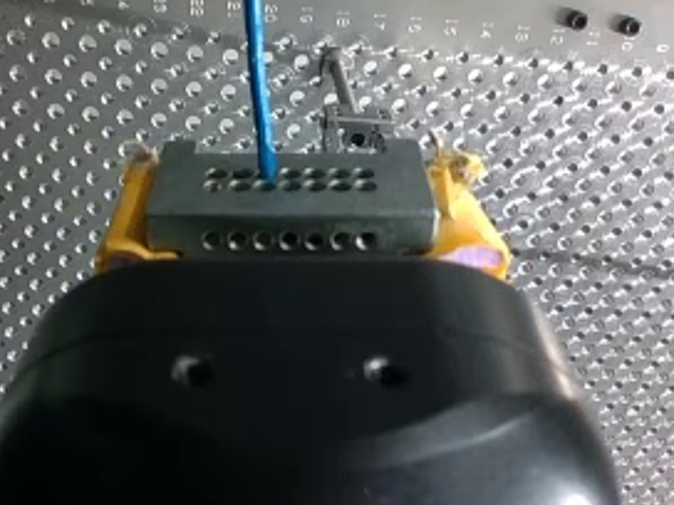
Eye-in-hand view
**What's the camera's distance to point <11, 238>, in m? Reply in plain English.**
The distance from the camera to point <11, 238> is 0.462 metres.

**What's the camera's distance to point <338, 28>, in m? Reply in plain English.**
The distance from the camera to point <338, 28> is 0.417 metres.

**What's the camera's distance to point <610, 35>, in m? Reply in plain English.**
The distance from the camera to point <610, 35> is 0.433 metres.

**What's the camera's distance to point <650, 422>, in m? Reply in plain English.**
The distance from the camera to point <650, 422> is 0.578 metres.

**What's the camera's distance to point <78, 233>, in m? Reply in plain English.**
The distance from the camera to point <78, 233> is 0.463 metres.

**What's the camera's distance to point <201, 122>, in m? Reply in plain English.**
The distance from the camera to point <201, 122> is 0.436 metres.

